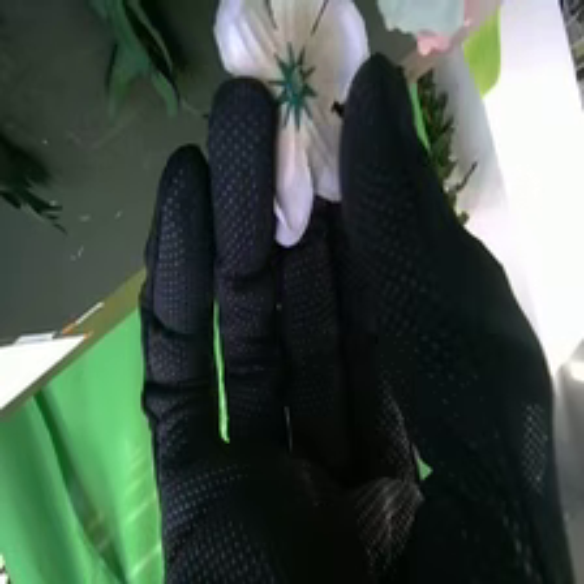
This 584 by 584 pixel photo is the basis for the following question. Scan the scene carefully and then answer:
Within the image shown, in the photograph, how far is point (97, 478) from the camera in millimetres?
1161

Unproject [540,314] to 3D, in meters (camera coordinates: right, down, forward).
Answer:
(2.121, 0.118, 2.514)

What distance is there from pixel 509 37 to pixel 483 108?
1.440 ft

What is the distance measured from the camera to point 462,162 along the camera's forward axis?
9.147 ft

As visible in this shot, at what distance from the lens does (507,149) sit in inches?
99.32

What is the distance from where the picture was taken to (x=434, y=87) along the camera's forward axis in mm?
2849

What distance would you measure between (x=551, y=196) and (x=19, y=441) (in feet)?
12.35

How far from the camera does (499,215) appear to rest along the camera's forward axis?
263.9cm

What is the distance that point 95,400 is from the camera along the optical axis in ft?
3.84

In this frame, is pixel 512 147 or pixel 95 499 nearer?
pixel 95 499

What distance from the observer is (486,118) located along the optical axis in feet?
8.36

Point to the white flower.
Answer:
(248,40)

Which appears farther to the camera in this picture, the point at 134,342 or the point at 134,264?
the point at 134,342

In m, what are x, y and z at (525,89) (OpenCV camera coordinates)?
(2.054, -1.003, 2.601)

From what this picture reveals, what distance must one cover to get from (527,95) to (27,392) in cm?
345.6

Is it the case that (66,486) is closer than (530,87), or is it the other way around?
(66,486)

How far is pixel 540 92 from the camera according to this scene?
2.66 m

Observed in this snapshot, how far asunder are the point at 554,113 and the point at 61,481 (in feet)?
12.73
